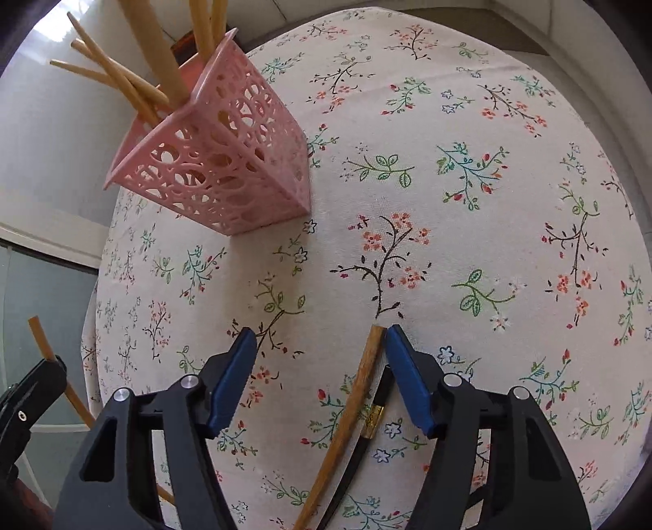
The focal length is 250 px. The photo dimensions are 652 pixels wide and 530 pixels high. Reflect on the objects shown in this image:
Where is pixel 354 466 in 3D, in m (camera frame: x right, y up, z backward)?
(0.018, -0.108, -0.106)

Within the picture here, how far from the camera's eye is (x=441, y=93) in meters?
0.134

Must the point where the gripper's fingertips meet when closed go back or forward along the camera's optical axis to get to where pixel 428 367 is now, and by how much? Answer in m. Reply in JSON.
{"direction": "back", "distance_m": 0.041}

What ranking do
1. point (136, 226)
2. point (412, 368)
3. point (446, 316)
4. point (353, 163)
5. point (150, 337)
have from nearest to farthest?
1. point (412, 368)
2. point (446, 316)
3. point (353, 163)
4. point (150, 337)
5. point (136, 226)

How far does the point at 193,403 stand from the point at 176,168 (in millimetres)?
95

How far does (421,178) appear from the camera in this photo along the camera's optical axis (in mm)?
129

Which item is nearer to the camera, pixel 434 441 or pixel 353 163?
pixel 434 441

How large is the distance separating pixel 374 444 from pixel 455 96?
0.228 m

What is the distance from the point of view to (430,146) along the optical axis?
13.0 centimetres

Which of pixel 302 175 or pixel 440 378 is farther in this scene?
pixel 302 175

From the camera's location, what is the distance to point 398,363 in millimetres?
101

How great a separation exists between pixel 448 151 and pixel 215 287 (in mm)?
179

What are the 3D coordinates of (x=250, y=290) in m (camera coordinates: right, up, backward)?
(-0.046, -0.013, -0.156)

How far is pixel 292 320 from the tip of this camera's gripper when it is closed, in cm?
2.2

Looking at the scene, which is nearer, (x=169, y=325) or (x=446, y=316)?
(x=446, y=316)

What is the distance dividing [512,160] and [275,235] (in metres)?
0.159

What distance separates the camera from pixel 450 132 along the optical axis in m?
0.127

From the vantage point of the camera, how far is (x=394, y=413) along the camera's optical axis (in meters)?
0.108

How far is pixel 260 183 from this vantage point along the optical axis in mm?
115

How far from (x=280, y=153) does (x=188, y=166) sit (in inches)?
1.98

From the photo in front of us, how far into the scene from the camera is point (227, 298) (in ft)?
0.532

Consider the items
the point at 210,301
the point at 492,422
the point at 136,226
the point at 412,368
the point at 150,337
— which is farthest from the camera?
the point at 136,226

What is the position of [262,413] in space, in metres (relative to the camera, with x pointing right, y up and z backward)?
(-0.037, -0.089, -0.135)

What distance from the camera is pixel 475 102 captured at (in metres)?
0.123

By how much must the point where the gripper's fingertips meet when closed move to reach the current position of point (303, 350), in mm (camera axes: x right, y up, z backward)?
(-11, -8, -5)

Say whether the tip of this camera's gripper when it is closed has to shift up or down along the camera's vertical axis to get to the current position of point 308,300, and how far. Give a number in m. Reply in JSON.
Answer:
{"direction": "up", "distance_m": 0.019}

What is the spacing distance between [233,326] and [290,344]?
4.4cm
